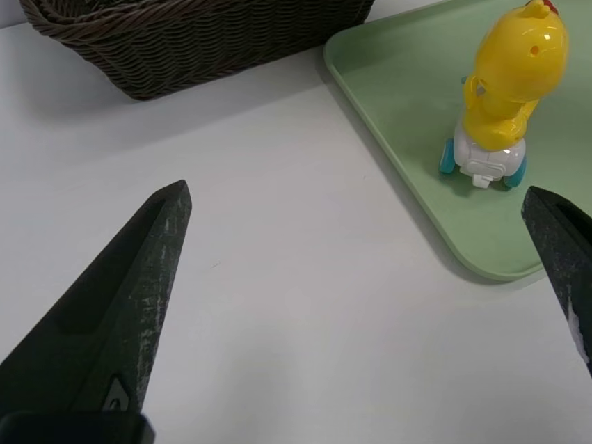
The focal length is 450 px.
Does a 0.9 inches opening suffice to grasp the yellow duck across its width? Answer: nope
